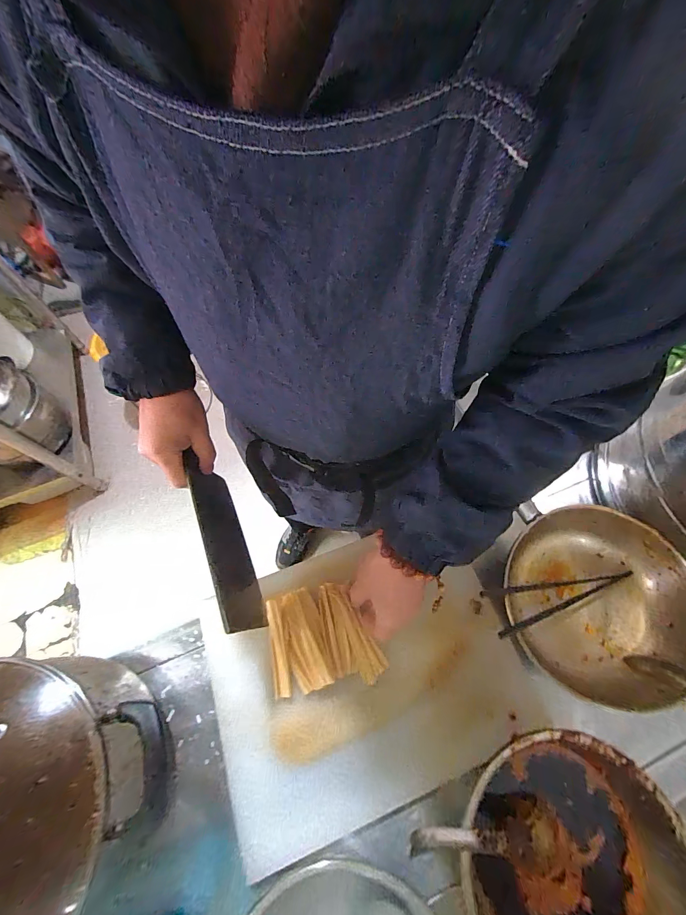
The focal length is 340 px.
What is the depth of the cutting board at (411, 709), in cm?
43.6
